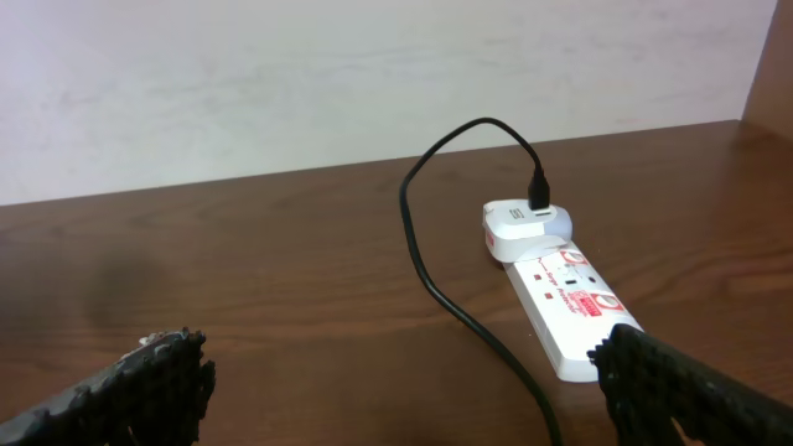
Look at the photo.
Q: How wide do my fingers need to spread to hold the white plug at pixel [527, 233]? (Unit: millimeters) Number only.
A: 50
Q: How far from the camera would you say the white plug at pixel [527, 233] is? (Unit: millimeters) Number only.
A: 336
